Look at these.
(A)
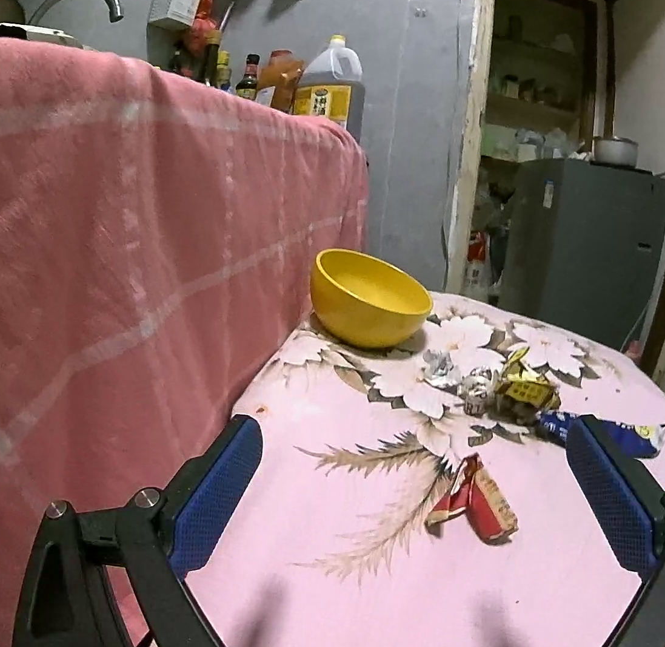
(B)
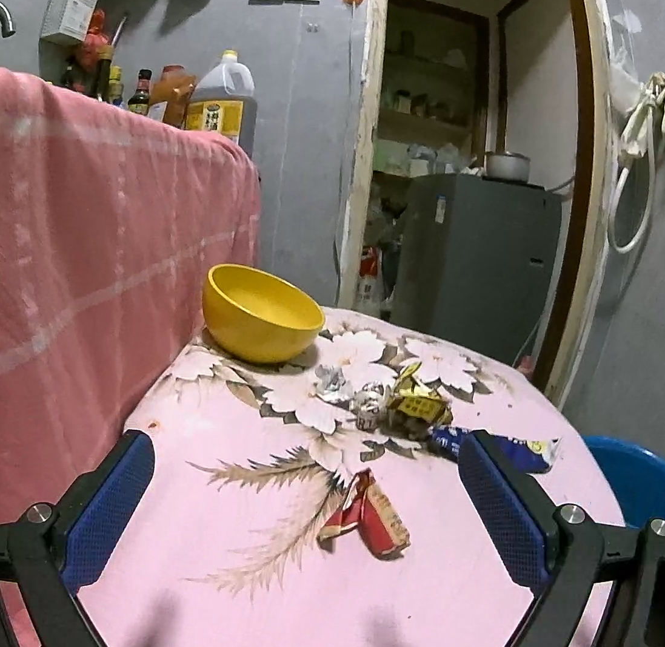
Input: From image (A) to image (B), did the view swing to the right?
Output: Yes
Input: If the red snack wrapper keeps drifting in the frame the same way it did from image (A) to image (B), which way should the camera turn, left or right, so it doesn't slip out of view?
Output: Left
